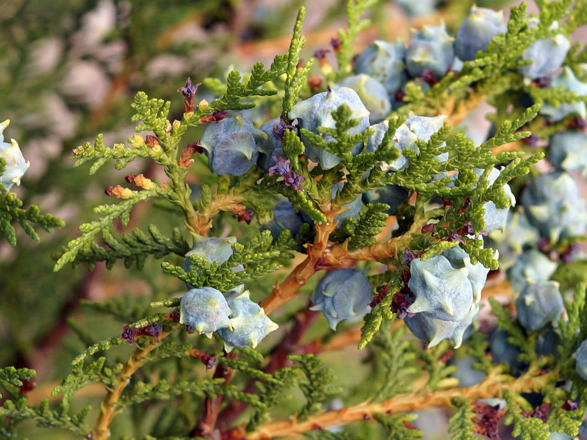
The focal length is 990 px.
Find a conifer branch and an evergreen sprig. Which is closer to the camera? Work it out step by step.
Conifer branch: pixel (402, 404), depth ≈ 25.3 cm
Evergreen sprig: pixel (228, 269), depth ≈ 20.1 cm
Depths: 20.1 < 25.3
Answer: evergreen sprig
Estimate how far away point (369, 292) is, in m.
0.217
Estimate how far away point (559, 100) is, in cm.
25.3
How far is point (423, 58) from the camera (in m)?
0.252
